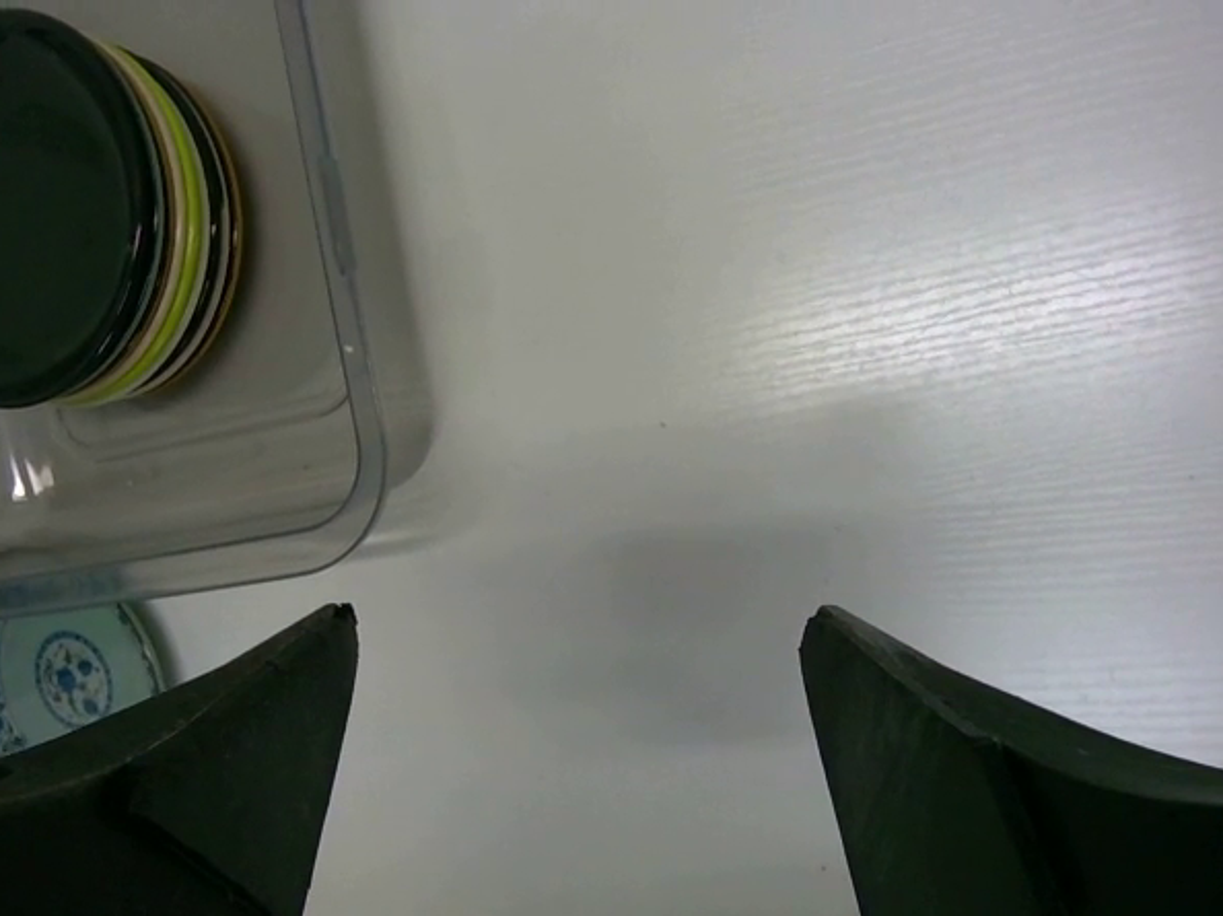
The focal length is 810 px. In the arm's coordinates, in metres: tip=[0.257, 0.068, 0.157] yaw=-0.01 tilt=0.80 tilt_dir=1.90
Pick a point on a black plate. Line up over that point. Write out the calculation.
Black plate: at (40, 200)
Spot straight below the gripper: (727, 514)
Error right in the picture ≈ -0.257 m
Error up in the picture ≈ 0.122 m
Picture right, in the arm's axes = (cos(yaw), sin(yaw)) = (cos(-0.01), sin(-0.01)) = (1.000, -0.010)
Picture up, in the arm's axes = (-sin(yaw), cos(yaw)) = (0.010, 1.000)
Move = error right · picture right + error up · picture up = -0.257 · (1.000, -0.010) + 0.122 · (0.010, 1.000) = (-0.256, 0.125) m
Goal = tip + move = (0.257, 0.068) + (-0.256, 0.125) = (0.001, 0.193) m
Length of the move = √((-0.256)² + 0.125²) = 0.285 m
Lined up to begin with (within 0.02 m)? 0.285 ≥ 0.02, so no
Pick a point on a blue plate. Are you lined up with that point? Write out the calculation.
Blue plate: at (54, 674)
Spot straight below the gripper: (727, 514)
Error right in the picture ≈ -0.357 m
Error up in the picture ≈ -0.098 m
Picture right, in the arm's axes = (cos(yaw), sin(yaw)) = (cos(-0.01), sin(-0.01)) = (1.000, -0.010)
Picture up, in the arm's axes = (-sin(yaw), cos(yaw)) = (0.010, 1.000)
Move = error right · picture right + error up · picture up = -0.357 · (1.000, -0.010) + (-0.098) · (0.010, 1.000) = (-0.358, -0.094) m
Goal = tip + move = (0.257, 0.068) + (-0.358, -0.094) = (-0.101, -0.026) m
Length of the move = √((-0.358)² + (-0.094)²) = 0.370 m
Lined up (within 0.02 m)? 0.370 ≥ 0.02, so no
